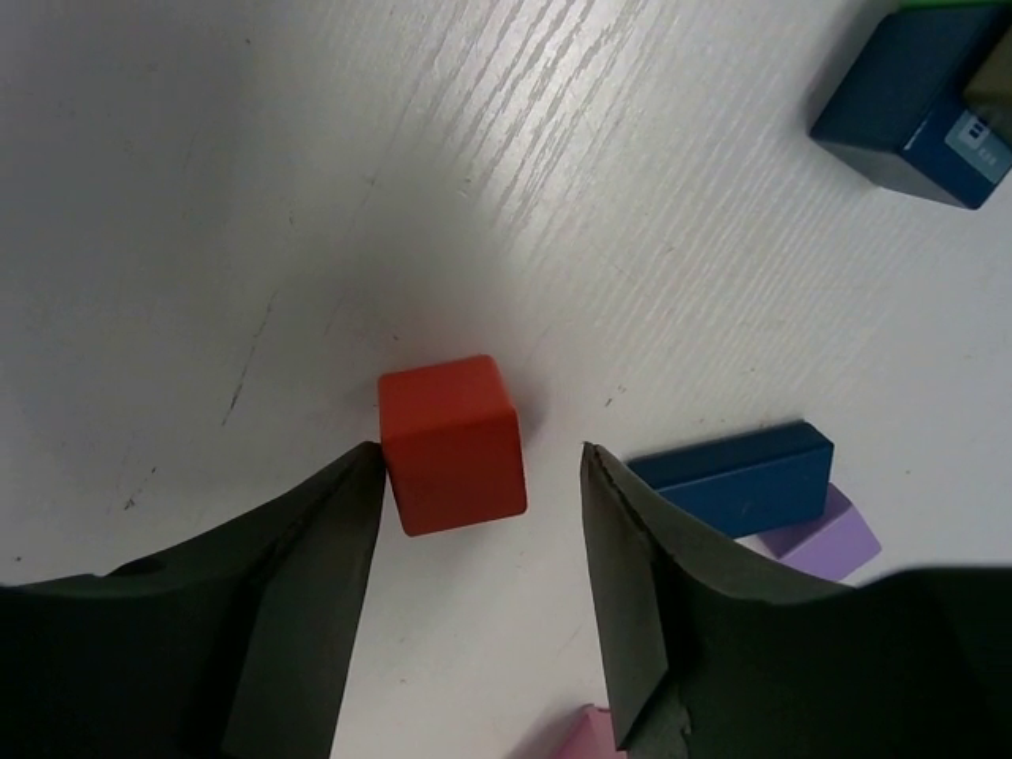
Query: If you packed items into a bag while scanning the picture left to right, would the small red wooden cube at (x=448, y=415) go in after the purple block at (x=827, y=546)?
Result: no
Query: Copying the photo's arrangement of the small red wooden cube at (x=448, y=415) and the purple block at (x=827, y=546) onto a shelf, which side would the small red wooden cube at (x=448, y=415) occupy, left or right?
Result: left
